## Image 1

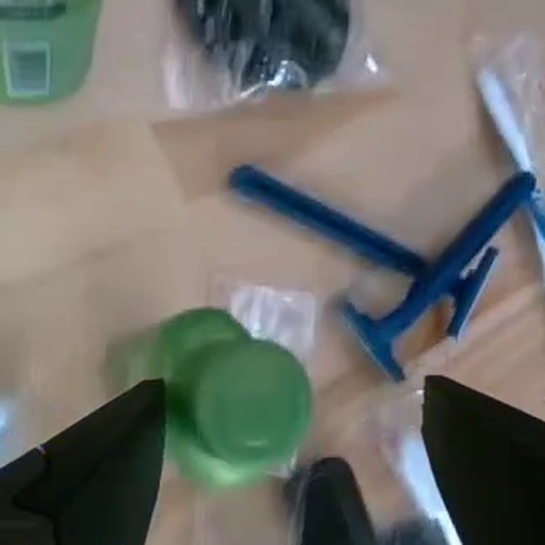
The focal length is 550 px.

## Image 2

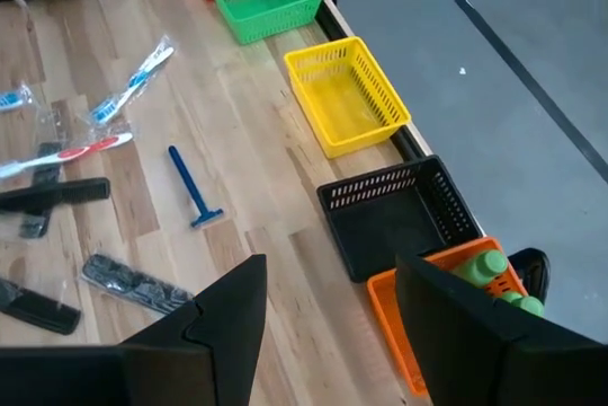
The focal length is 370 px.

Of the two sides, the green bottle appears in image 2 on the right.
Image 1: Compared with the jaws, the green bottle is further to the left in the image.
